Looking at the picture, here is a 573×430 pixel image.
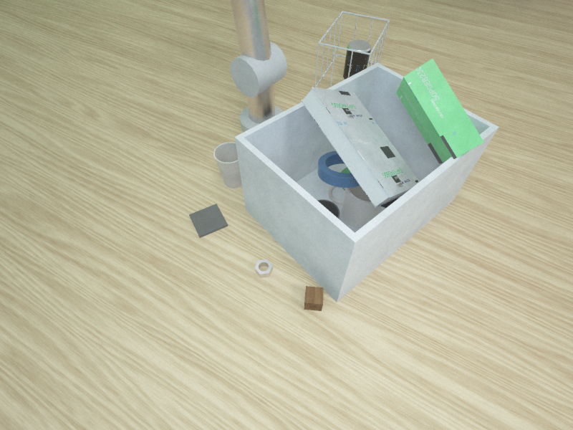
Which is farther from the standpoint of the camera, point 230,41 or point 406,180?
point 230,41

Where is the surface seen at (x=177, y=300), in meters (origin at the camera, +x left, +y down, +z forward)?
(0.214, 0.168, 0.666)

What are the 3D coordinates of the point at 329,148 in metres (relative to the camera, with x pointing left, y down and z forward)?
(-0.107, -0.167, 0.856)

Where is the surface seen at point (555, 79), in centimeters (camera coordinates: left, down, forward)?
(-90.0, -45.4, 113.7)

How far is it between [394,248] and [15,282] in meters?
0.777

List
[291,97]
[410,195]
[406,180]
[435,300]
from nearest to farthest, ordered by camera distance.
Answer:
1. [410,195]
2. [406,180]
3. [435,300]
4. [291,97]

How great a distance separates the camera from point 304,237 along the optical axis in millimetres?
619

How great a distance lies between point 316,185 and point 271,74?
0.951ft

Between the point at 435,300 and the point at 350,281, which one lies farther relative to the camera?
the point at 435,300

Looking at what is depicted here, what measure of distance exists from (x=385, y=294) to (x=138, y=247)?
530mm

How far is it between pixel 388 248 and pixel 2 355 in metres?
0.732

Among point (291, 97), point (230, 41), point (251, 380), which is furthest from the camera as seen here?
point (230, 41)

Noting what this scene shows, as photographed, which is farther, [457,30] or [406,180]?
[457,30]

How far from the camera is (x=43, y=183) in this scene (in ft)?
2.789

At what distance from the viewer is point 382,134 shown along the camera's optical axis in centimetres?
67.5

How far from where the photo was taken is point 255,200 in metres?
0.717

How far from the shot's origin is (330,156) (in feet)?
2.292

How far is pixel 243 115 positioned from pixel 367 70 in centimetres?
36.2

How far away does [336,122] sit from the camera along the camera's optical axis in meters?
0.569

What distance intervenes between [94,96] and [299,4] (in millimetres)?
949

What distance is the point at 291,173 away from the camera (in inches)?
32.03

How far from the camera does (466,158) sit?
627 millimetres

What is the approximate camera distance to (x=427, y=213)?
71.6 centimetres
